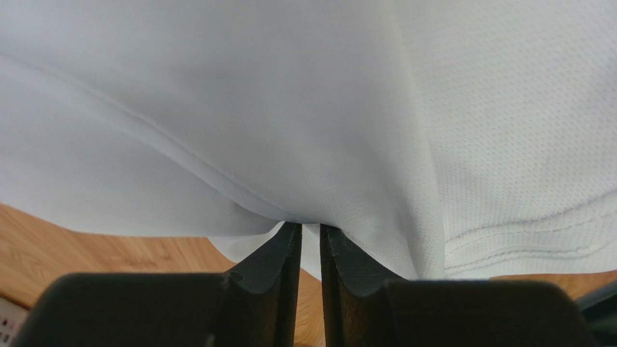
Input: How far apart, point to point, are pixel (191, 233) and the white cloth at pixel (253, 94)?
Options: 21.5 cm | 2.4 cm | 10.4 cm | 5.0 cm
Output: 10.4 cm
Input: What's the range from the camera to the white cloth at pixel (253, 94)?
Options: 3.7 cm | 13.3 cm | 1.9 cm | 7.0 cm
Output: 13.3 cm
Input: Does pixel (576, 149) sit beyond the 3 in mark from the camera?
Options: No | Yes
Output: Yes
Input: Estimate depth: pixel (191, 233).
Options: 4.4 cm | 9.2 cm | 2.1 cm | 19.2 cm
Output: 19.2 cm
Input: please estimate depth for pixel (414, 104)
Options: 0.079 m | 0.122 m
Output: 0.122 m
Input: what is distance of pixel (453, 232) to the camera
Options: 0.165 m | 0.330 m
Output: 0.165 m
